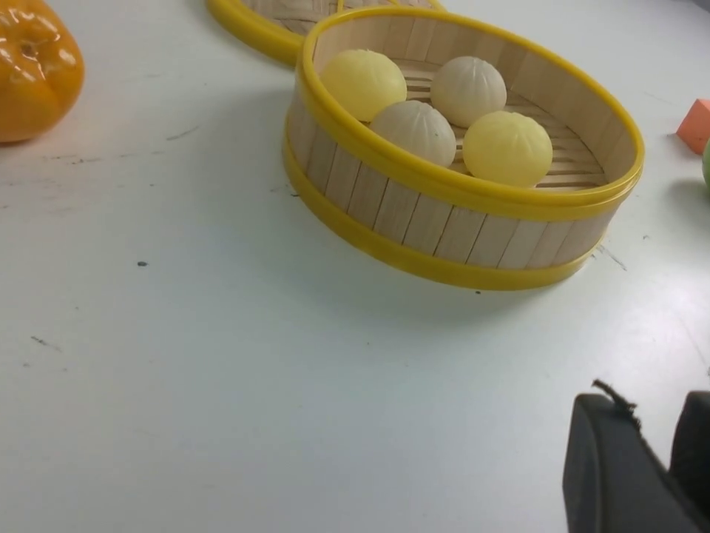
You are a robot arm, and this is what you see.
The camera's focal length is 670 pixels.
**Question:** How far is the basket seen at [458, 221] from me, looking through this camera? (Unit: millimeters) A rough figure will do. Tell me briefly. Don't guess: give "n/a" if it isn't shown.
**Answer:** Maybe 348 millimetres.

**Question:** Which of these is closer to the viewer: point [589, 115] or point [281, 394]? Tell me briefly.
**Answer:** Point [281, 394], by the look of it.

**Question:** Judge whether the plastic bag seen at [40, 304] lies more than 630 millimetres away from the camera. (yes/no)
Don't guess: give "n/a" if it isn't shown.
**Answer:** n/a

**Question:** Who's farther from the camera here, point [157, 276] or point [296, 143]? Tell me briefly.
**Answer:** Point [296, 143] is deeper.

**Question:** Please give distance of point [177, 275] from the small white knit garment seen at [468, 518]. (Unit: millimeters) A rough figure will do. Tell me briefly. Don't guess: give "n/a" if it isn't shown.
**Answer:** n/a

